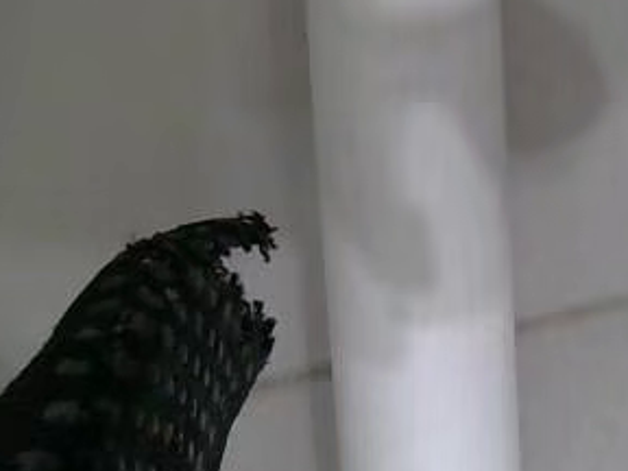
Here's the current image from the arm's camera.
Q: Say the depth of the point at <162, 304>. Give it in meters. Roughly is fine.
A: 0.08
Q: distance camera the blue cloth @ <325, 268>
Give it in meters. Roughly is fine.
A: not in frame
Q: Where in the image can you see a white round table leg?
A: <402, 232>
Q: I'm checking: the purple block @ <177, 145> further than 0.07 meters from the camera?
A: no purple block visible
